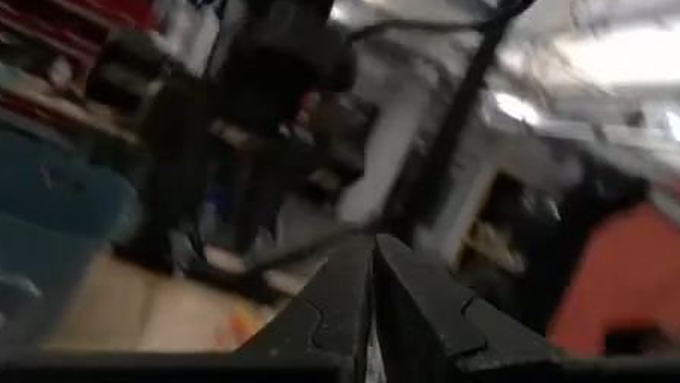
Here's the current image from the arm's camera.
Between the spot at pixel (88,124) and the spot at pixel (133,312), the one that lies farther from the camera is the spot at pixel (88,124).
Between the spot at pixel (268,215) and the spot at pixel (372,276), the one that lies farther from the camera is the spot at pixel (268,215).
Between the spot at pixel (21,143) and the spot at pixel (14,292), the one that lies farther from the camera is the spot at pixel (21,143).
